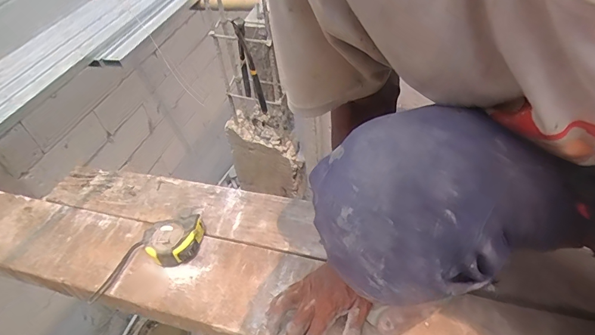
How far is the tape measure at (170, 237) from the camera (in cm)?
65.7
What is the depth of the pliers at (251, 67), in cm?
84.1
